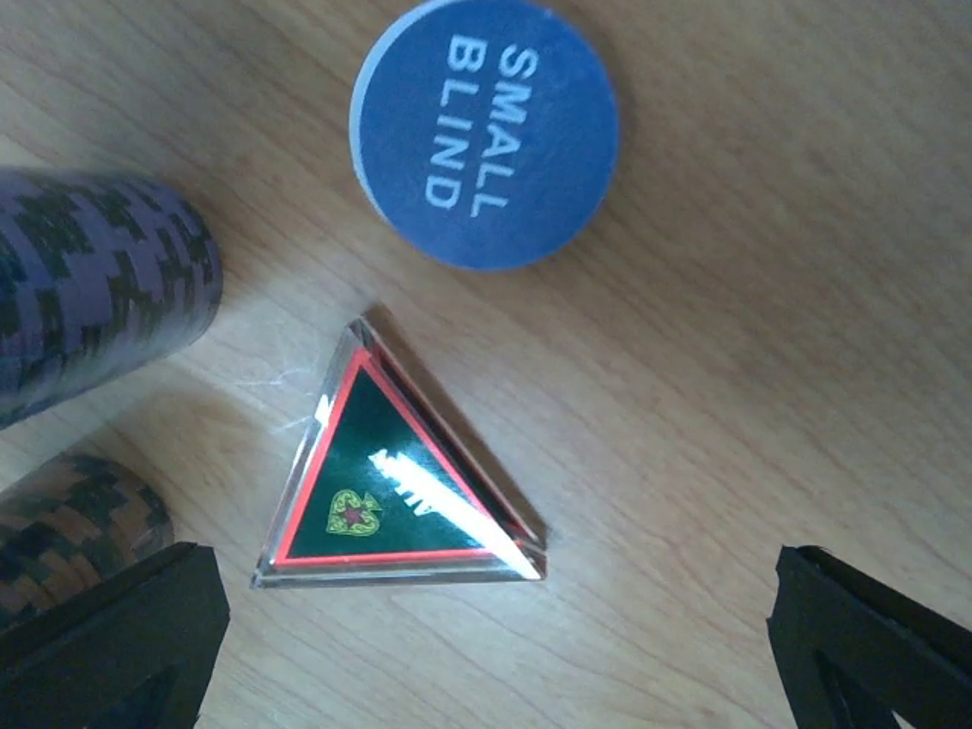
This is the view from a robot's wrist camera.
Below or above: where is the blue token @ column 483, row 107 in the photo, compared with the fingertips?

Above.

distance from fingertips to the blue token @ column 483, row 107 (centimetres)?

Around 8.0 centimetres.

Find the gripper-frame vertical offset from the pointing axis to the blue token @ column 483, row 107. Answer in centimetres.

6.7 centimetres up.

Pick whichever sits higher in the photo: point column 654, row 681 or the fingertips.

The fingertips.

